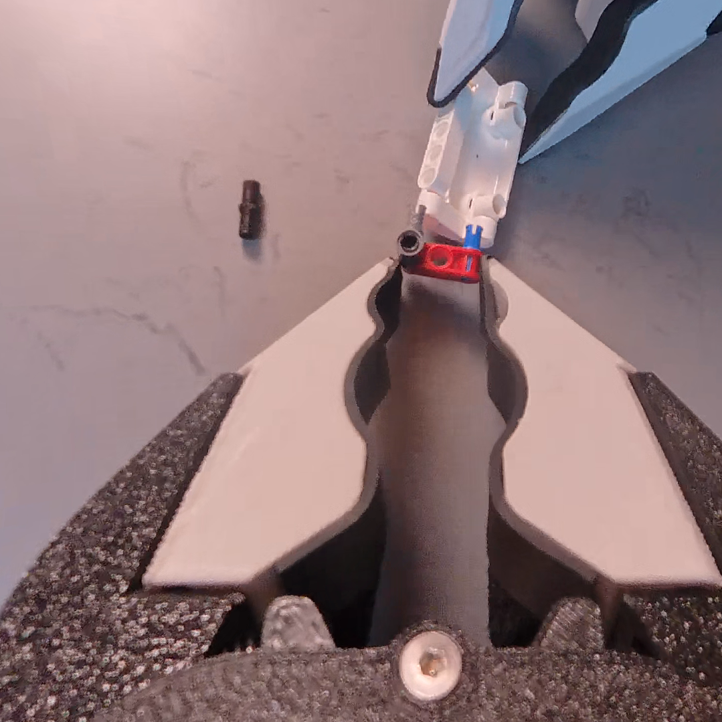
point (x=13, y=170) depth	15.0 cm
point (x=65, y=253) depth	14.9 cm
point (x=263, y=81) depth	16.3 cm
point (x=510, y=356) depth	9.7 cm
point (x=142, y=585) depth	7.0 cm
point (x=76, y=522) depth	8.0 cm
